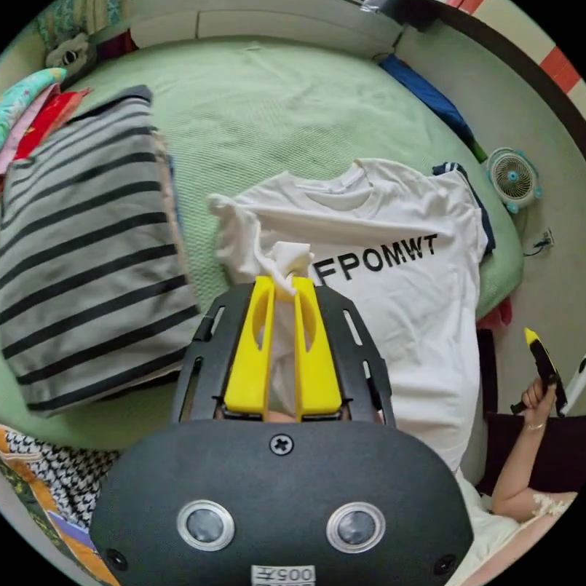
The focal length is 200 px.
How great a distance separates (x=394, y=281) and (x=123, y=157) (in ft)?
1.295

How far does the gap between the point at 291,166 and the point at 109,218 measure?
29.4cm

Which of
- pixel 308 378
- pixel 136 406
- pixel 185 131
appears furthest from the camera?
pixel 185 131

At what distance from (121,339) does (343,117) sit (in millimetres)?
605

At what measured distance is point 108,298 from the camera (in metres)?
0.137

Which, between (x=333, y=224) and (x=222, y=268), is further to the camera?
(x=333, y=224)

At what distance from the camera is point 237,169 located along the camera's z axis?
0.287 meters

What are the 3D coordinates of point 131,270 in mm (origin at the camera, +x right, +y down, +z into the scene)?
(-145, -20, 149)

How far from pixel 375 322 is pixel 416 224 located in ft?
0.709

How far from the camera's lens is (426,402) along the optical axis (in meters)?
0.286

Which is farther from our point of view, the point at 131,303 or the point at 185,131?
the point at 185,131

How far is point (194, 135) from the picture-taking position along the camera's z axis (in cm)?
27.8

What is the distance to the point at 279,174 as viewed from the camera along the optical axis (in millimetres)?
303

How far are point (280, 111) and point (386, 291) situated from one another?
435mm

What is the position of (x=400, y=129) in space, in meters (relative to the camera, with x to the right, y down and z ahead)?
(0.325, -0.483, 0.445)

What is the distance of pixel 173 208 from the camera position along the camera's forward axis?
20.8cm

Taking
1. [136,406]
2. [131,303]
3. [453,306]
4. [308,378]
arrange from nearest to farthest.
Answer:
[308,378]
[131,303]
[136,406]
[453,306]

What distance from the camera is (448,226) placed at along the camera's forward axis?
14.16 inches

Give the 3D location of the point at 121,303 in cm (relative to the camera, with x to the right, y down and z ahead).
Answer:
(-15.2, 1.0, 14.3)

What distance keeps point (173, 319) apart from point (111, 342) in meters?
0.065

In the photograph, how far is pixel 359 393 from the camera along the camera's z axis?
0.219ft

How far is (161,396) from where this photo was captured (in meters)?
0.217

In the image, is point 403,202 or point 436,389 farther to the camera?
point 403,202
